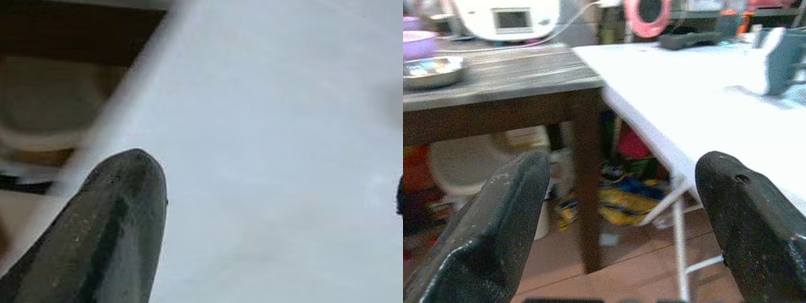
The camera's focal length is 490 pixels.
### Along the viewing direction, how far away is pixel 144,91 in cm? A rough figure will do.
34 centimetres

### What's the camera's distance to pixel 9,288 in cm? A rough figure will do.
6 centimetres

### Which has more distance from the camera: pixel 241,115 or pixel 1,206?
Pixel 1,206

